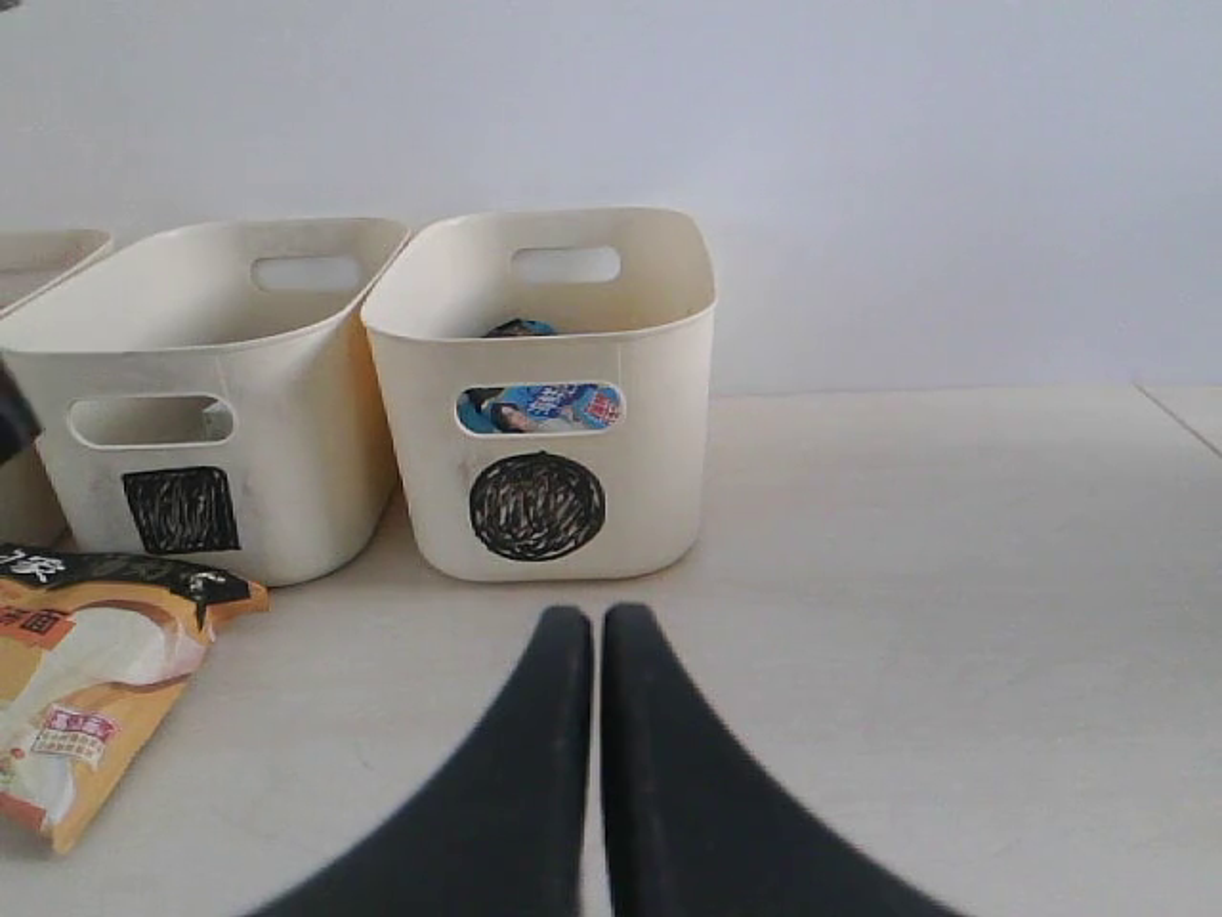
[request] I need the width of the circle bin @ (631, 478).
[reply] 0.161 m
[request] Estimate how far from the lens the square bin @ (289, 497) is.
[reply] 0.485 m
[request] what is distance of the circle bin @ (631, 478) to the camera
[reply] 0.472 m
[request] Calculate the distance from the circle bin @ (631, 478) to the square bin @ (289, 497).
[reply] 0.176 m
